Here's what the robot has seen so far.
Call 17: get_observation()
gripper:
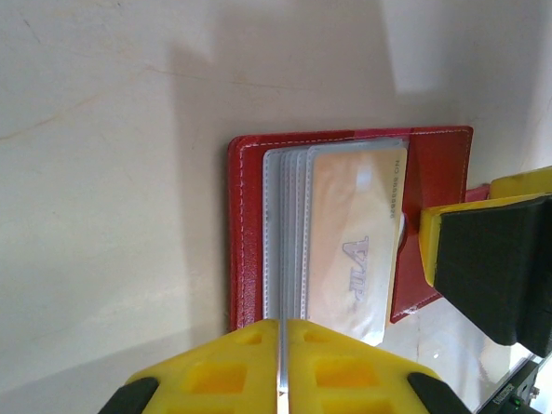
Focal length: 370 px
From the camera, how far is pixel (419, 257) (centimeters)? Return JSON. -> {"value_cm": 19.1}
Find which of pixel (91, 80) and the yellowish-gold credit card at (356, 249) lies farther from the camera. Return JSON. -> {"value": "yellowish-gold credit card at (356, 249)"}
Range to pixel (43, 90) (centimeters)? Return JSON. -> {"value_cm": 8.0}
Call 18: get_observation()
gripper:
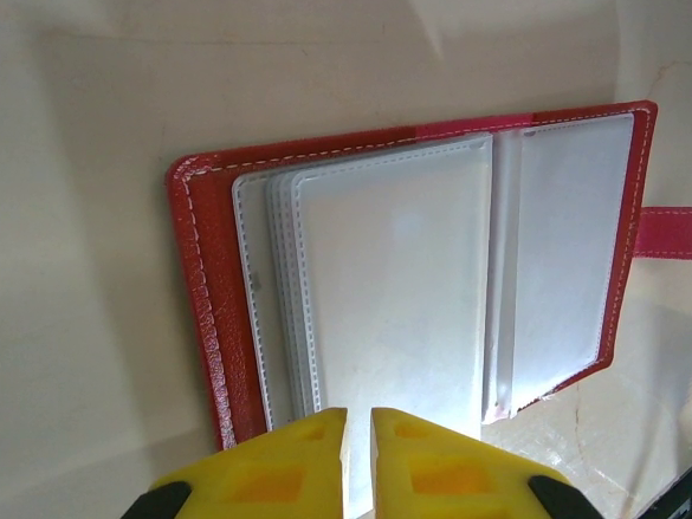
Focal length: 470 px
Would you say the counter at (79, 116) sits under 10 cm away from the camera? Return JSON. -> {"value": true}
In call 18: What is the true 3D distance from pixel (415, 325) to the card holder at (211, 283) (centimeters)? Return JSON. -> {"value_cm": 5.2}
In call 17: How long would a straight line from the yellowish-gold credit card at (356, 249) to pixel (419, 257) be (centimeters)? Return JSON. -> {"value_cm": 6.5}
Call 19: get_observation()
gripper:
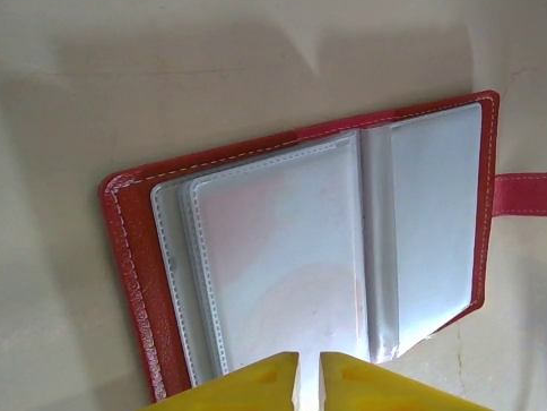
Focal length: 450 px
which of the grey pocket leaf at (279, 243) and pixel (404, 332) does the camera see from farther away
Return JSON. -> {"value": "pixel (404, 332)"}
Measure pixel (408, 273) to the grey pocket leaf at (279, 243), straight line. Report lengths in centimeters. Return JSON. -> {"value_cm": 6.7}
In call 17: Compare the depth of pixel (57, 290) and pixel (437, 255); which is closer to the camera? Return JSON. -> {"value": "pixel (57, 290)"}
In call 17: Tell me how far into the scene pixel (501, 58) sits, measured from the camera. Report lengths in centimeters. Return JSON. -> {"value_cm": 21.7}
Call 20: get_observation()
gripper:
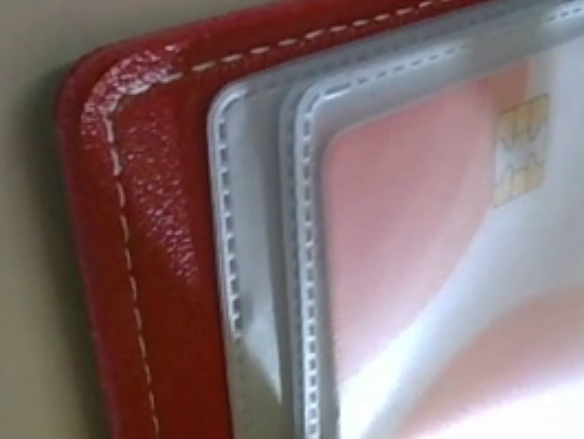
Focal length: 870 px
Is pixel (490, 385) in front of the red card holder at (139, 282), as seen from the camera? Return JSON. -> {"value": false}
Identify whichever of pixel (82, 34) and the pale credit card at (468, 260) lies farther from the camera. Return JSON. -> {"value": "pale credit card at (468, 260)"}
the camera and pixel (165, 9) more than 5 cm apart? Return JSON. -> {"value": true}
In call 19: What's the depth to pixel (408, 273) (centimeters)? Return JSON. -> {"value_cm": 16.9}
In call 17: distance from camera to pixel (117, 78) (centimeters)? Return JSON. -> {"value_cm": 8.9}
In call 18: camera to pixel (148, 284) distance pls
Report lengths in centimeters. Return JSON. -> {"value_cm": 9.0}
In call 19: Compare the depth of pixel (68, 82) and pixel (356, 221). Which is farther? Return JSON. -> {"value": "pixel (356, 221)"}
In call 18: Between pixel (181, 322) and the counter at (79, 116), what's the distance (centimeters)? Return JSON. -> {"value_cm": 4.2}
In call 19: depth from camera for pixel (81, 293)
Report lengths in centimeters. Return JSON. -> {"value_cm": 11.3}
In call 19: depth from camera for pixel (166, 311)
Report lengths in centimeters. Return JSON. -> {"value_cm": 12.0}
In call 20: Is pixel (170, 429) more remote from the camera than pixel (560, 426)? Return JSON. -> {"value": false}
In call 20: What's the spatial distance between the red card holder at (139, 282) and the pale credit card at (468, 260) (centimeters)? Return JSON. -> {"value_cm": 4.1}
